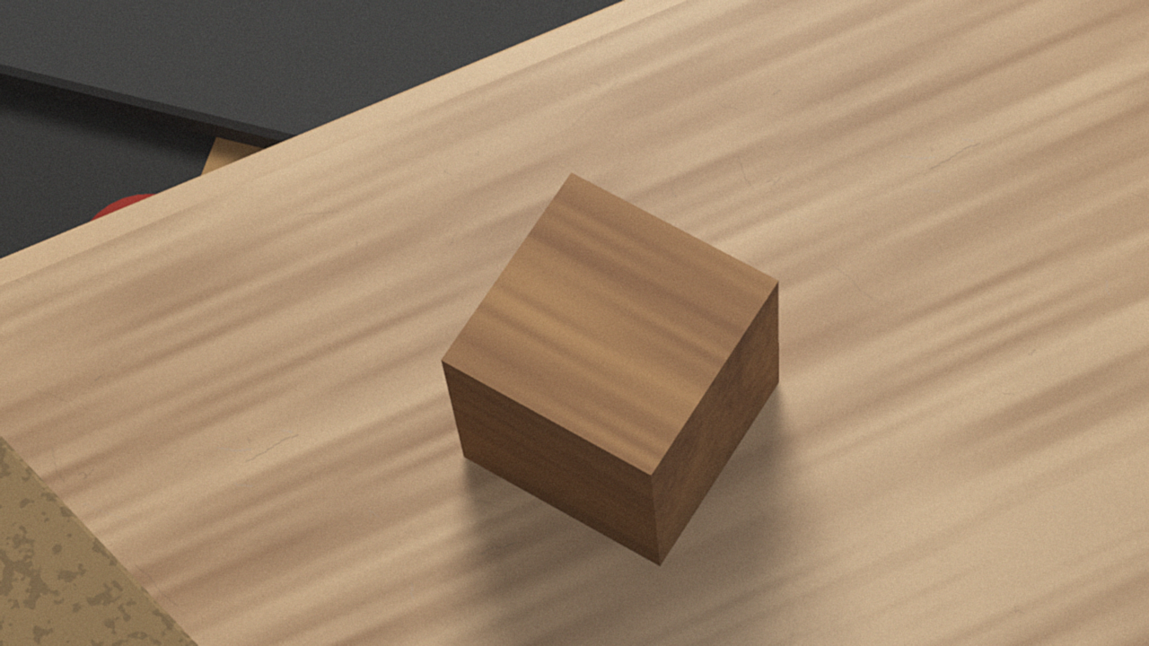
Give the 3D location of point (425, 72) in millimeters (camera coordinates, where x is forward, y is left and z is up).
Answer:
(926, 44, 74)

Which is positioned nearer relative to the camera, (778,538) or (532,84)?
(778,538)

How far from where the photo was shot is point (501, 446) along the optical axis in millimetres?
529

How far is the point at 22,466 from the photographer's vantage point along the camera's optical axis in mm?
491

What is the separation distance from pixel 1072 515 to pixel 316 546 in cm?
13.0

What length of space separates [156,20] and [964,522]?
46.5 cm

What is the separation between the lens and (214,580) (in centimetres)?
53.9

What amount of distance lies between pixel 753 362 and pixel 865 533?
37mm

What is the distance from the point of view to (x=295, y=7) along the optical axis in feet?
3.08

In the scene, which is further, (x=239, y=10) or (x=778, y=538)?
(x=239, y=10)

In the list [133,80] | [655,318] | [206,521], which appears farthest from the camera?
[133,80]

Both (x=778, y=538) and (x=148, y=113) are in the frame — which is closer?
(x=778, y=538)

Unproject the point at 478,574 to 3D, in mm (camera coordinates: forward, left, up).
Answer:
(536, 16, -43)

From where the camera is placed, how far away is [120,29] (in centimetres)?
93.9

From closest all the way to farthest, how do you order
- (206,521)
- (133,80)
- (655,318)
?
(655,318) < (206,521) < (133,80)

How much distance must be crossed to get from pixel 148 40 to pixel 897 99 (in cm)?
41.2

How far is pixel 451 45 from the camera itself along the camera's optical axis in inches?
36.59

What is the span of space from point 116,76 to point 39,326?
0.38 m

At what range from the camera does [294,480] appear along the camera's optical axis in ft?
1.79

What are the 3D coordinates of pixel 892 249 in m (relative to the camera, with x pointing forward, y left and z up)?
(0.559, -0.057, 0.013)

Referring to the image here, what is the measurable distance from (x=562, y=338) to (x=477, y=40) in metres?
0.43

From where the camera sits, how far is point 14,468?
491 millimetres

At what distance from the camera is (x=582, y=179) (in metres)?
0.52
